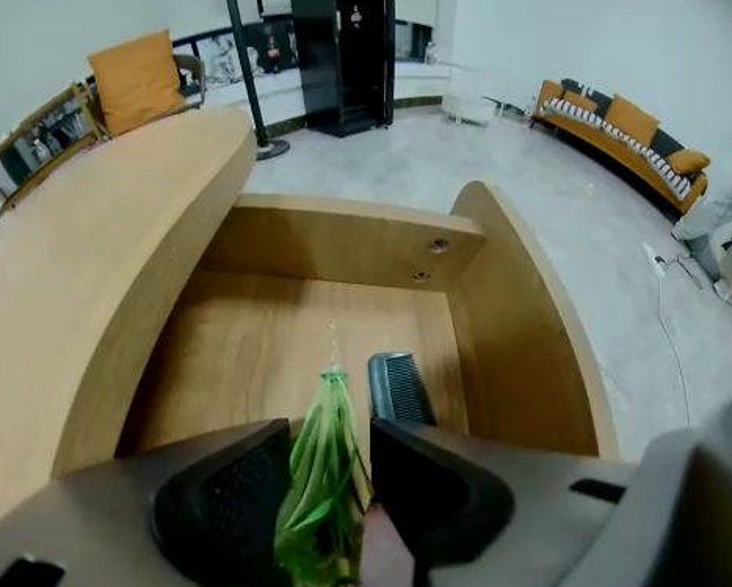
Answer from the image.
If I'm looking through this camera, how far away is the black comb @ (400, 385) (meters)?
~0.141 m
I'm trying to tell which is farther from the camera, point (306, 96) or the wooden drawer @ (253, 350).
point (306, 96)
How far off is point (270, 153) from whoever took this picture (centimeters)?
~114.6 cm
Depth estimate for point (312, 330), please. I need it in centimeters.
~15.5 cm
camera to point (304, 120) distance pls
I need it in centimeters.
~138.6 cm
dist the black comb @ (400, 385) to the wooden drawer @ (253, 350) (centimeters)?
~9.6 cm
